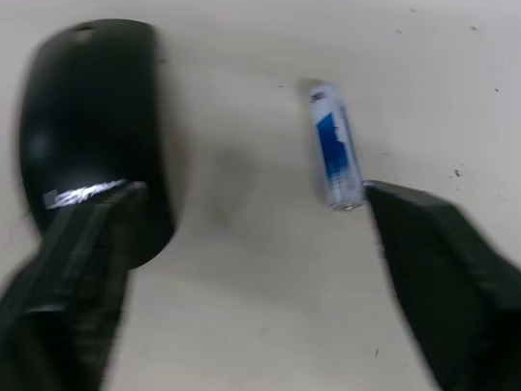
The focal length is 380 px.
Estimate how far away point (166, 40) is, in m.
0.18
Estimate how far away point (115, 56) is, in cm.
15.0
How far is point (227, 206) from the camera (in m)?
0.15
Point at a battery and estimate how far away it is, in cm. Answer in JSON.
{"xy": [342, 175], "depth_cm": 13.7}
